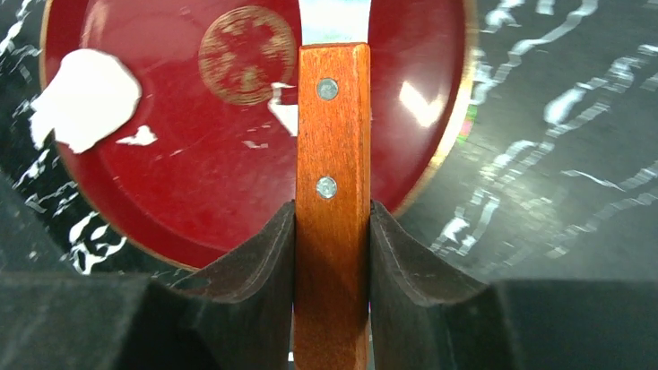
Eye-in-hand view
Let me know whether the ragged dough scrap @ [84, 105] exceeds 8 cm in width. no
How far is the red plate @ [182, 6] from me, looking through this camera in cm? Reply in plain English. In camera coordinates, the red plate @ [182, 6] has a depth of 28.4 cm.
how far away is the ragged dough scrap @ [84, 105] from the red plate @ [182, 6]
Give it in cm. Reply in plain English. The real-world distance between the red plate @ [182, 6] and the ragged dough scrap @ [84, 105] is approximately 10.0 cm.
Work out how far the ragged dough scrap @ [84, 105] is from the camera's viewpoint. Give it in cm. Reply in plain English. As far as I can tell, the ragged dough scrap @ [84, 105] is 27.7 cm from the camera.
